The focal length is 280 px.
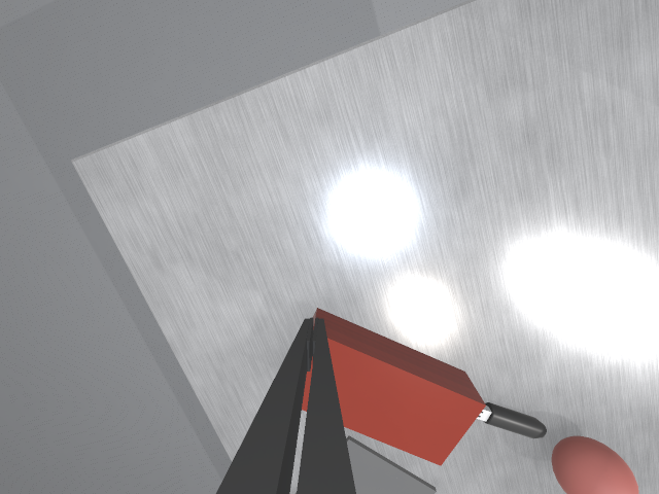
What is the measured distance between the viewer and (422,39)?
0.139 m

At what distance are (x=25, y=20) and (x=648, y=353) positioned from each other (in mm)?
1256

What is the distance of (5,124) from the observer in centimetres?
77.1

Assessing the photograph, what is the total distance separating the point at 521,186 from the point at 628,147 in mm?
54

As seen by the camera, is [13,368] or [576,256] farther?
[13,368]

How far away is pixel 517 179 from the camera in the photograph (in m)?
0.154

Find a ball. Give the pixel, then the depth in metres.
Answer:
(591,468), 0.166 metres

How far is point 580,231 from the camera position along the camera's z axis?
15.9 cm

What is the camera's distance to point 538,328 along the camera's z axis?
17.5 centimetres

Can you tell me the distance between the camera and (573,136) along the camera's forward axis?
147mm

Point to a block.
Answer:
(397, 391)

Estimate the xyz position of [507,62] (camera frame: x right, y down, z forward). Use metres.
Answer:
(0.087, -0.091, 0.140)

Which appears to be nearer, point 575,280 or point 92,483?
point 575,280

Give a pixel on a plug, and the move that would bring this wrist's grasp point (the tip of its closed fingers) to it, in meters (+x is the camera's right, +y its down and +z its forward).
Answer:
(512,421), offset (0.124, 0.068, 0.036)

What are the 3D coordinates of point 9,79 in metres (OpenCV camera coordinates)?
(-0.833, -0.436, 0.741)

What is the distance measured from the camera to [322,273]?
17.2cm

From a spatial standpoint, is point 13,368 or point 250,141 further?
point 13,368

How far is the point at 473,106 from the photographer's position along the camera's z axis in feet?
0.477

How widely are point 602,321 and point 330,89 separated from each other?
21.0 cm

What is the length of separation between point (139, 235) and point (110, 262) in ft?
2.899
